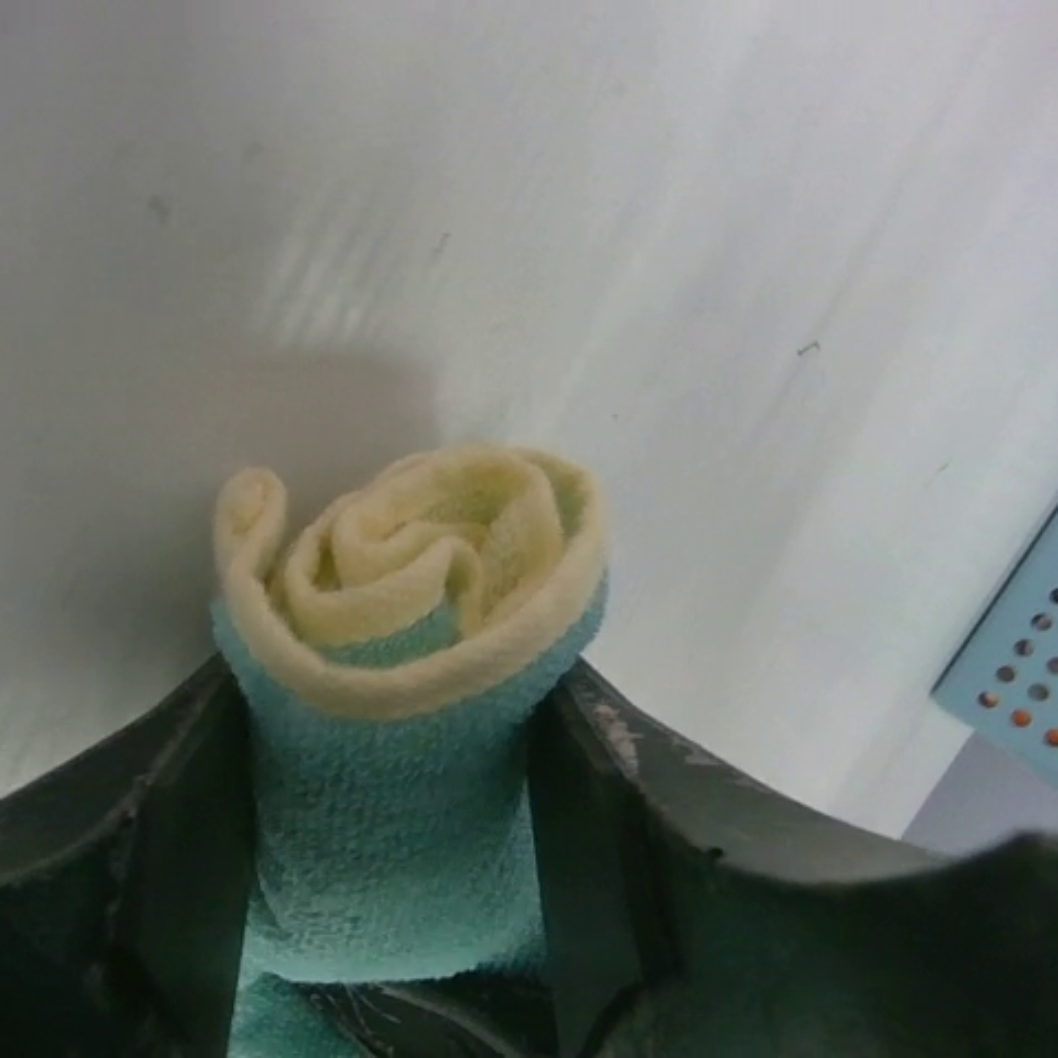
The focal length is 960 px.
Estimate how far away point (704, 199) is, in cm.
16.8
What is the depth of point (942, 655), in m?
0.46
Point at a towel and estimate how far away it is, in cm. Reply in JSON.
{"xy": [406, 627], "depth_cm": 11.9}
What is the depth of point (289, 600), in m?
0.12
